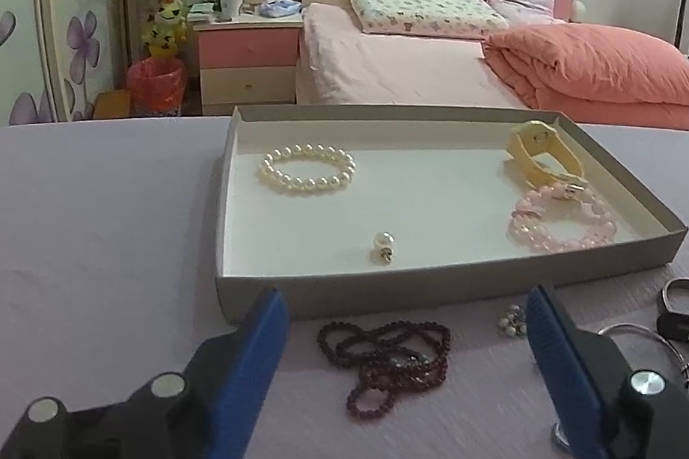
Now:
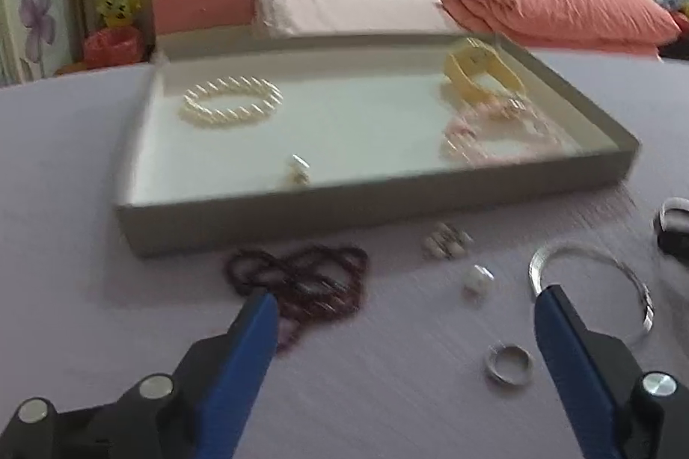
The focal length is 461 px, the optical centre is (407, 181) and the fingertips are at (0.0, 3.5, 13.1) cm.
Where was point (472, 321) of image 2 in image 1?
[541, 393]
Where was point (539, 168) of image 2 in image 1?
[598, 253]
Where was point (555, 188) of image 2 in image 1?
[612, 270]
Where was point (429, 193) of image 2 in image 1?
[502, 274]
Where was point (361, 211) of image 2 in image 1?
[442, 289]
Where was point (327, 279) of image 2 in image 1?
[414, 353]
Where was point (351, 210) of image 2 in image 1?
[433, 288]
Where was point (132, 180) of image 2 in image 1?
[222, 247]
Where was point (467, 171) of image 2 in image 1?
[538, 256]
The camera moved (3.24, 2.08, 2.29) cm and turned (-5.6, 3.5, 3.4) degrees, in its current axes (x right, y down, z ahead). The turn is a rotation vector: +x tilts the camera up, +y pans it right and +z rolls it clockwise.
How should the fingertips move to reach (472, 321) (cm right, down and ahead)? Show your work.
In image 1: (541, 393)
Lens distortion: too large to triangulate
Depth ≈ 20.8 cm
Right of the camera ≈ 3.0 cm
Down from the camera ≈ 6.6 cm
Offset = (right, down, depth) − fingertips = (3.0, 6.6, 20.8) − (0.0, 3.5, 13.1) = (3.0, 3.1, 7.7) cm
Is that point where the fingertips would close? no
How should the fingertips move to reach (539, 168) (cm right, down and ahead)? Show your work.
In image 1: (598, 253)
Lens distortion: too large to triangulate
Depth ≈ 26.7 cm
Right of the camera ≈ 7.8 cm
Down from the camera ≈ -0.8 cm
Offset = (right, down, depth) − fingertips = (7.8, -0.8, 26.7) − (0.0, 3.5, 13.1) = (7.8, -4.3, 13.6) cm
Is that point where the fingertips would close? no
